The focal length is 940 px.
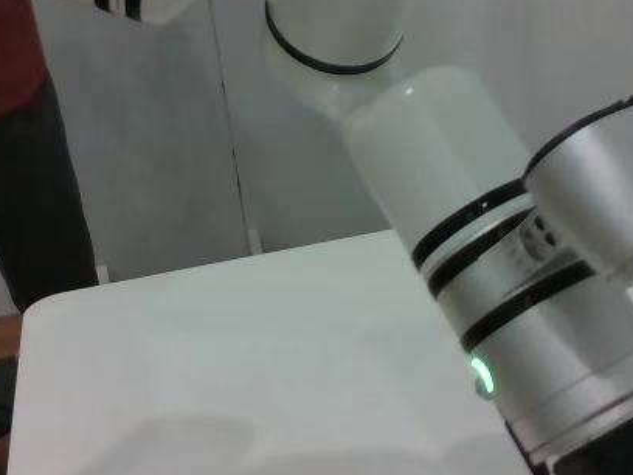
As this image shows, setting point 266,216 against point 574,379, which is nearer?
point 574,379

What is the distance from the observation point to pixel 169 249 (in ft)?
6.75

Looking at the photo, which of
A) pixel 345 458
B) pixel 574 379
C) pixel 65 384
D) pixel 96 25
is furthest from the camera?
pixel 96 25

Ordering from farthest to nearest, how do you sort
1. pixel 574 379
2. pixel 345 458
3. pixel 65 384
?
pixel 65 384 → pixel 345 458 → pixel 574 379

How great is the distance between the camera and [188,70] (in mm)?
1892

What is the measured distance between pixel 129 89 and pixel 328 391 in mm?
1408

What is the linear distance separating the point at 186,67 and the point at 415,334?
1364mm

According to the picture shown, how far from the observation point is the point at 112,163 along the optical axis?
193.3 centimetres

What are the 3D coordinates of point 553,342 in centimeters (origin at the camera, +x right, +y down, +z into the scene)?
(8.2, 3.6, 32.7)

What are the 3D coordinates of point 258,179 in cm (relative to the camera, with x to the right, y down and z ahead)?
(-12.7, -12.7, 204.6)

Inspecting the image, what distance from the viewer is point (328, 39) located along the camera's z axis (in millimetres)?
384

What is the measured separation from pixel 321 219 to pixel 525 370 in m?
1.82

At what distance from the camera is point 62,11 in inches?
70.29

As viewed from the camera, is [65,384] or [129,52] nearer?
[65,384]

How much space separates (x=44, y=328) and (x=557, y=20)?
94.1cm

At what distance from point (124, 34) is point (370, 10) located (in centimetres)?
154.3

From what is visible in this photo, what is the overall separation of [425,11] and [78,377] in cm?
135.1

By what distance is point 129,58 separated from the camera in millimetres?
1852

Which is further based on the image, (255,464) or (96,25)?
(96,25)

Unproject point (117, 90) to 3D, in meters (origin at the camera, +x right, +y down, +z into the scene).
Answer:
(-0.397, -0.293, 1.870)

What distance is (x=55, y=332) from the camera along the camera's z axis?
0.66 m

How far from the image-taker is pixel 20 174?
1.29 m

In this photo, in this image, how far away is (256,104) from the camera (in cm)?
197.3
